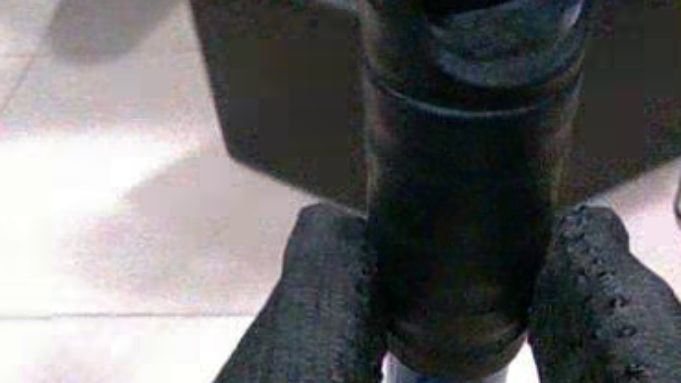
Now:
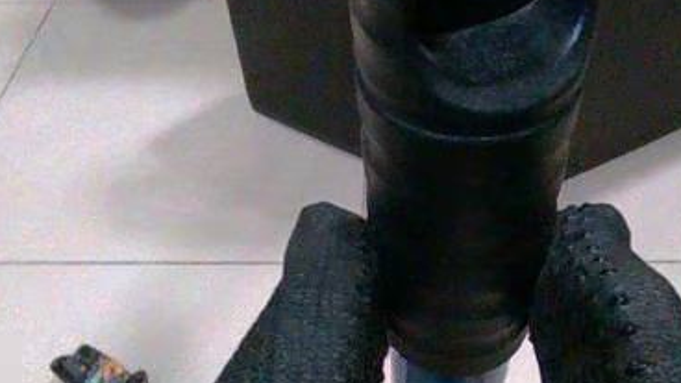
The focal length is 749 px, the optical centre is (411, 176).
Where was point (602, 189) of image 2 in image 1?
hidden
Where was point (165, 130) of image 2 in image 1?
[143, 180]
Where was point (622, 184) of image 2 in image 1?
hidden
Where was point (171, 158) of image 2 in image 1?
[148, 208]
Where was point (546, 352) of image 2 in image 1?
on the gripper
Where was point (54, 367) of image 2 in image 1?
out of view
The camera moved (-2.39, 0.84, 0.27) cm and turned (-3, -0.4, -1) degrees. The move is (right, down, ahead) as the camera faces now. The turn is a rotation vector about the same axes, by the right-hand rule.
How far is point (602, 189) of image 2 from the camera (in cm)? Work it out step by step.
Match in image 1: hidden, so can't triangulate
Estimated depth: about 93.2 cm
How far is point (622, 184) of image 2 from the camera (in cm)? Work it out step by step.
Match in image 1: hidden, so can't triangulate
Estimated depth: about 93.8 cm
